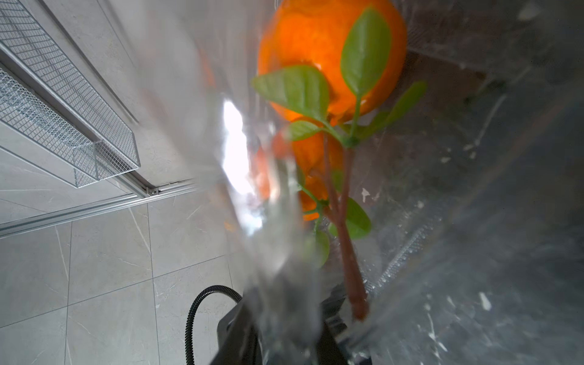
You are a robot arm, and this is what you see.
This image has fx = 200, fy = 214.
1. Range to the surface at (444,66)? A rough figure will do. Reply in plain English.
Estimated at 0.08 meters.
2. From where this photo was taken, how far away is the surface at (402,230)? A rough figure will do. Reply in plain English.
Around 0.13 meters.
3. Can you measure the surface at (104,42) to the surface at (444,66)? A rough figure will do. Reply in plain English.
About 0.47 meters.
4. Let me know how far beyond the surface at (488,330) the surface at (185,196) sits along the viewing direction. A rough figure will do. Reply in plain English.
About 0.73 meters.
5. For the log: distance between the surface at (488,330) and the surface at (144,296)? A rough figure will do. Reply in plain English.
Looks like 0.86 meters.
